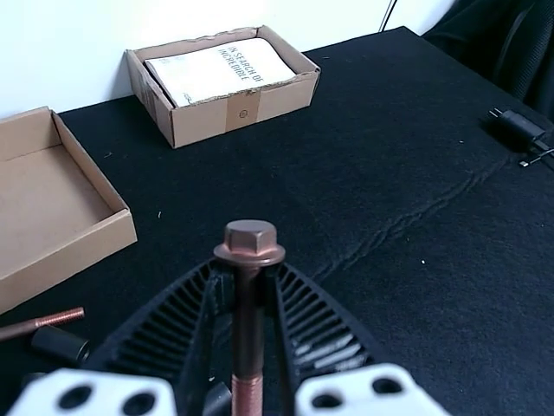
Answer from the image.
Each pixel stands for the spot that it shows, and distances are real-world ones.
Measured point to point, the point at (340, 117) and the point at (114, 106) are 24.0 centimetres apart.
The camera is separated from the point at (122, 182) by 33.5 centimetres.
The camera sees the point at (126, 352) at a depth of 8.3 centimetres.
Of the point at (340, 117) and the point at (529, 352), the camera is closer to the point at (529, 352).
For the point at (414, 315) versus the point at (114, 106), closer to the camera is the point at (414, 315).
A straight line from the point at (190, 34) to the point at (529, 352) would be 42.7 centimetres long.
